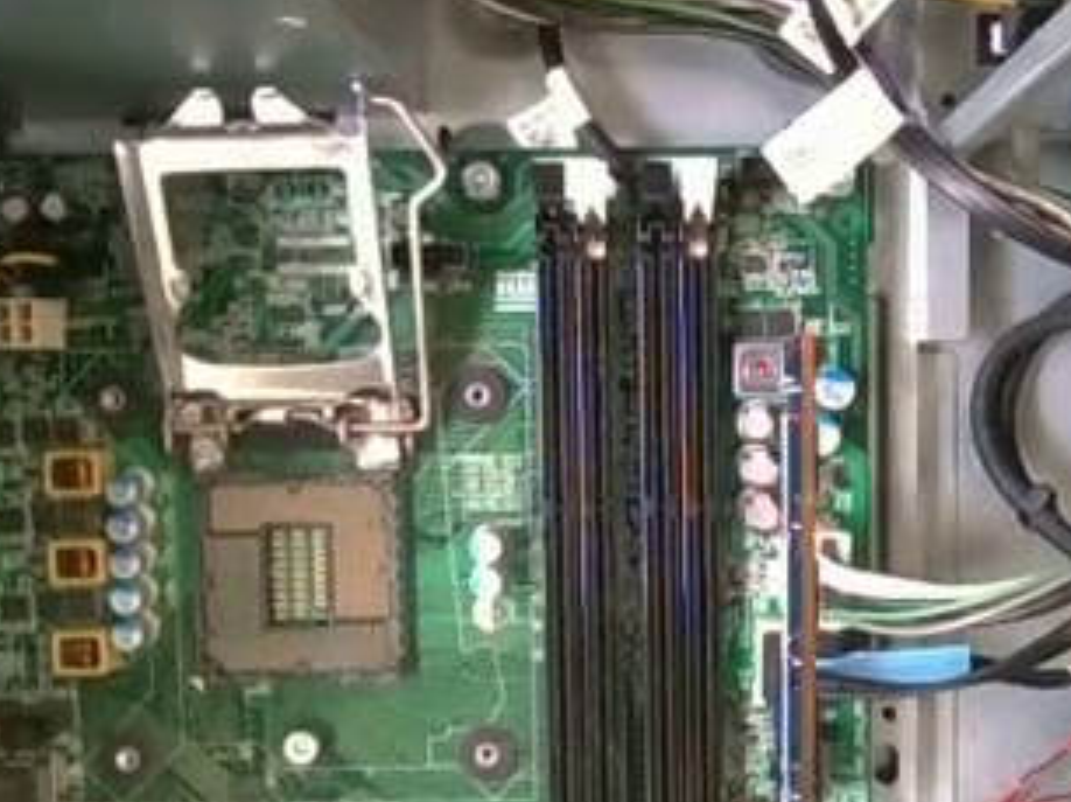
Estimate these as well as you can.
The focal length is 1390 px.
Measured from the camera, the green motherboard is twenty-nine centimetres away.
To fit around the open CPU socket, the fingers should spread four centimetres.
